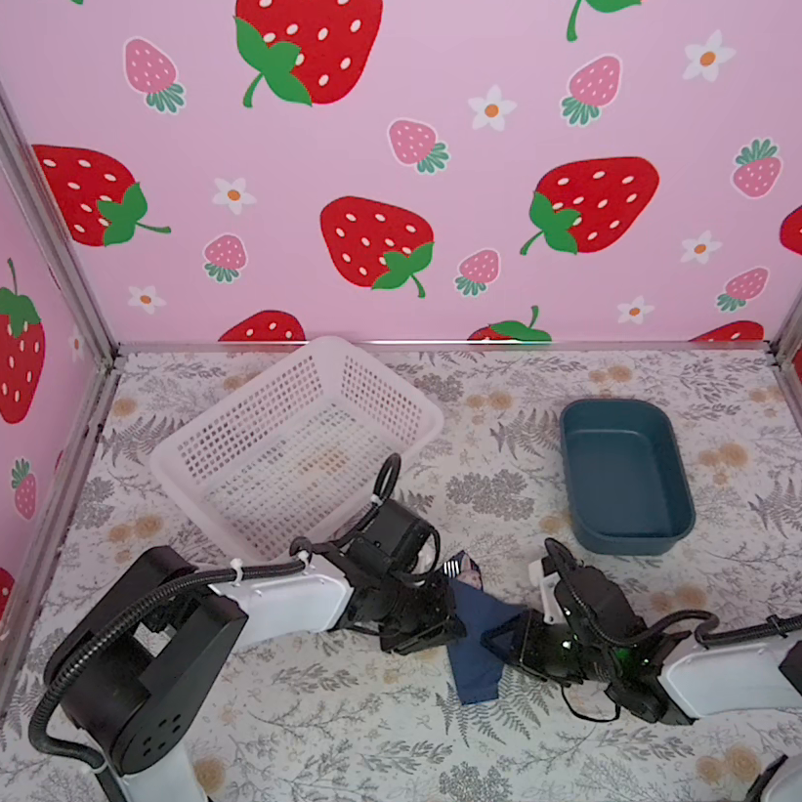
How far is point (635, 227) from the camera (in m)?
1.102
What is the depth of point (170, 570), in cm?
51.0
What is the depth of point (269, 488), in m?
1.054
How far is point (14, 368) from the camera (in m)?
1.003
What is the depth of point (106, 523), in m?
1.023
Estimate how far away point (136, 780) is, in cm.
53.9
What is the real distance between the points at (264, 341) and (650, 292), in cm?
66.9
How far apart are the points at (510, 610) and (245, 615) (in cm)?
50.2
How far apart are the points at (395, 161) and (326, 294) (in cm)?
26.0
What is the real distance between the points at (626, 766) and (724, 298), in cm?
78.1
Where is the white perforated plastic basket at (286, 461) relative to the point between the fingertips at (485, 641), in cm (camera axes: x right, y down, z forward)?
-28.2, -21.5, 17.9
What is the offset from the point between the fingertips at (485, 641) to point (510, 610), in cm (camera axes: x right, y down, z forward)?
3.4, -3.4, 2.2
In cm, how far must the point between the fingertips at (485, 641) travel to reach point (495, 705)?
7.8
